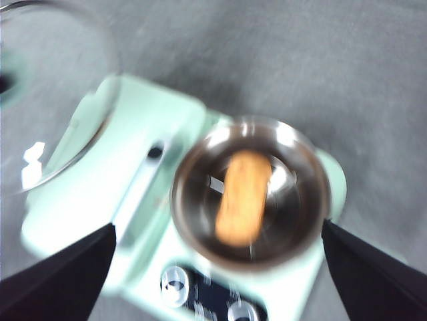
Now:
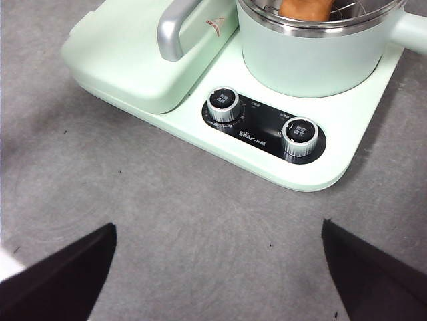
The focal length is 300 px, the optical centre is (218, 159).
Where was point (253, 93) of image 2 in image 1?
[203, 262]
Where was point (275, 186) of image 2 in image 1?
out of view
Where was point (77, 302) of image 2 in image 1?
on the gripper
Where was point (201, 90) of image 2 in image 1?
[157, 259]
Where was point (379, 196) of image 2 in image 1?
out of view
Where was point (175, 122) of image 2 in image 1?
[137, 296]
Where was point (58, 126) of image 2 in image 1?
hidden
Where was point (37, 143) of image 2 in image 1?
hidden
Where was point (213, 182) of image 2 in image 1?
out of view
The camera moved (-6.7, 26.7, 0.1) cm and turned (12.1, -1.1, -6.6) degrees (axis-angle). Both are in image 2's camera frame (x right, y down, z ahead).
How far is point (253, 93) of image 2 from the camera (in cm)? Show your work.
In image 1: (203, 262)
Lens distortion: small
With the camera's turn undone = (203, 262) rotated by (-12.1, 1.1, 6.6) degrees = (191, 337)
Parallax in y = 337 - 93 = 244 px
Pixels from centre = 337 - 159 = 178 px
Depth = (focal length × move down - pixels from centre × move ahead) / parallax = (300 × 26.7 - 178 × 0.1) / 244 = (8010 - 17.8) / 244 = 7992.2 / 244 = 32.8 cm
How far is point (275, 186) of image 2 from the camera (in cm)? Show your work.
In image 1: out of view, so can't triangulate
Depth ≈ 33.5 cm
